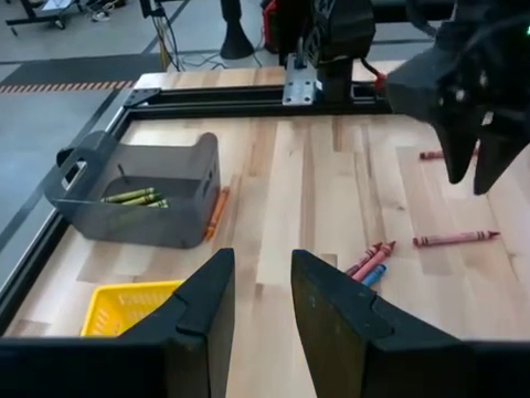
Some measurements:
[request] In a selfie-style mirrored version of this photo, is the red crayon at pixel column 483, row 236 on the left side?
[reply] yes
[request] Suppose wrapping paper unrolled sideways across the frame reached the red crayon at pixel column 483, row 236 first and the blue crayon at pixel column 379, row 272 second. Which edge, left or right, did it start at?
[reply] right
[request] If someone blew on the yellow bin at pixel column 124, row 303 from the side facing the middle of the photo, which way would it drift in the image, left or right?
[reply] left
